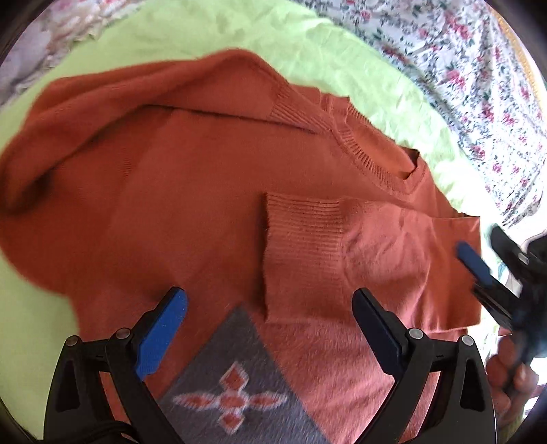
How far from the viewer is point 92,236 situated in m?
0.092

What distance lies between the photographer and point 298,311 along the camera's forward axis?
13.6 centimetres

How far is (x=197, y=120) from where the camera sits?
140 mm

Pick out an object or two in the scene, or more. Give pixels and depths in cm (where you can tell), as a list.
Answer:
- floral bedspread (461, 68)
- lime-green sheet (239, 30)
- cross motif (236, 400): 10.4 cm
- rust-orange knit sweater (191, 191): 12.8 cm

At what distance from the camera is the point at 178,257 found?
0.116m

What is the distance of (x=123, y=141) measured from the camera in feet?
0.365

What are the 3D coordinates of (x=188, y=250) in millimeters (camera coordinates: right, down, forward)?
(-48, 13, 120)

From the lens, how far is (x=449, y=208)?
27.4 centimetres

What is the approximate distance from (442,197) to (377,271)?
248 mm

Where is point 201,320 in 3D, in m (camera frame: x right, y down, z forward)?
(-0.040, 0.054, 0.112)

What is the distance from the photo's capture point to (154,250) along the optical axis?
0.362 feet

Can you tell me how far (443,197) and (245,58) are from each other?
37.2 centimetres

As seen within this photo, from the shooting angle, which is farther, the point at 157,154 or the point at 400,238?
the point at 400,238

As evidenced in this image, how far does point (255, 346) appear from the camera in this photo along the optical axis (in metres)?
0.120

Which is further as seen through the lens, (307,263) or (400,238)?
(400,238)

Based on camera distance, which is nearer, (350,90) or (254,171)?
(254,171)

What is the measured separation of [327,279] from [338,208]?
0.199 feet

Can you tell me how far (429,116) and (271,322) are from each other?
388 mm
